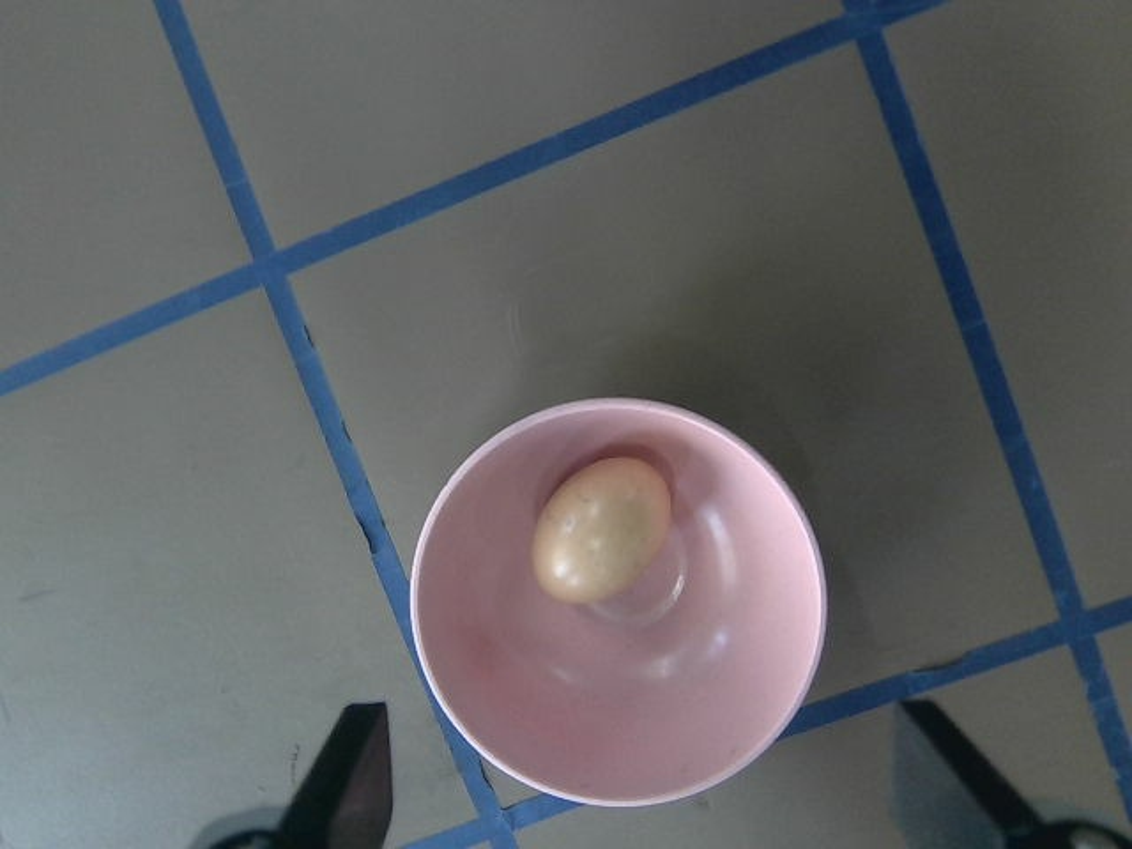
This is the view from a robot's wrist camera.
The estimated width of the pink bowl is 0.14 m.
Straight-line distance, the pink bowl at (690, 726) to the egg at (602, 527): 0.08 m.
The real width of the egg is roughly 0.06 m.
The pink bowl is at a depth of 0.29 m.
